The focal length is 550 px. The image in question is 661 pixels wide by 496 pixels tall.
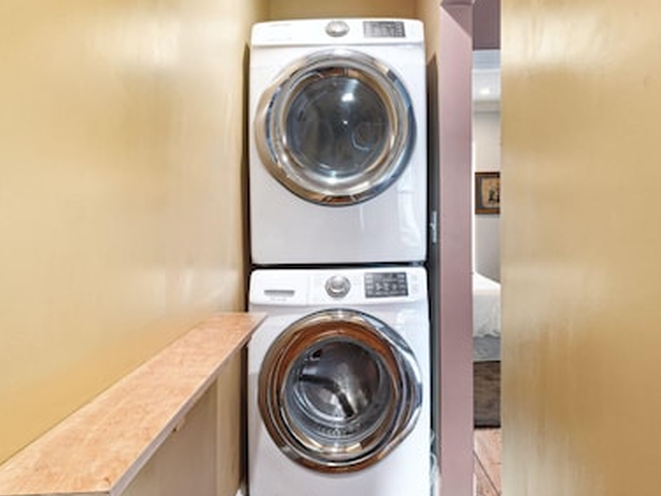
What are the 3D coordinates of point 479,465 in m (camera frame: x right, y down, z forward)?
(0.78, 1.13, 2.81)

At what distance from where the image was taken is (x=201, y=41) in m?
1.62

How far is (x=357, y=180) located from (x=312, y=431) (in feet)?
3.35

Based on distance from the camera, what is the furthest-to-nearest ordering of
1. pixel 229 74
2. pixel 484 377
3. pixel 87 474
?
pixel 484 377
pixel 229 74
pixel 87 474

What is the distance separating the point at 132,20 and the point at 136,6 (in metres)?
0.04

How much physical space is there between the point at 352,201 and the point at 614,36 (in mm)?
1427

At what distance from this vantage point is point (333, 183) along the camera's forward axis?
2.18 meters

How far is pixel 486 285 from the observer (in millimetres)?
4458

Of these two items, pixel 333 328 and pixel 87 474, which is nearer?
pixel 87 474

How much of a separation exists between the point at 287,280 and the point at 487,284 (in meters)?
2.83

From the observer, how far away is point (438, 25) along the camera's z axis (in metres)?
2.23

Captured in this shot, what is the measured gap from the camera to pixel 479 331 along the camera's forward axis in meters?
4.25

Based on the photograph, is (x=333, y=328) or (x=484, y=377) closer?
(x=333, y=328)

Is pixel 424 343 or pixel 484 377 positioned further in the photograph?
pixel 484 377

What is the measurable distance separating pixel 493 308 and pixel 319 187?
8.27 feet

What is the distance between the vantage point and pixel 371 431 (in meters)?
2.17

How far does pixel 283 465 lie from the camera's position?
2.14m

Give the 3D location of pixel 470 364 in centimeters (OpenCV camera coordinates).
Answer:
(58, 49, 225)

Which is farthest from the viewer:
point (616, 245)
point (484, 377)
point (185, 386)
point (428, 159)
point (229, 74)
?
point (484, 377)

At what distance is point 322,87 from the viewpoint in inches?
87.7

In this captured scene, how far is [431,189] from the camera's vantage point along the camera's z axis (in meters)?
2.42

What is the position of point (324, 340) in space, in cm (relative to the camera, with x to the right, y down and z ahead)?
(-2, 36, 215)

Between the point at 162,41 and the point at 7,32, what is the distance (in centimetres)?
60
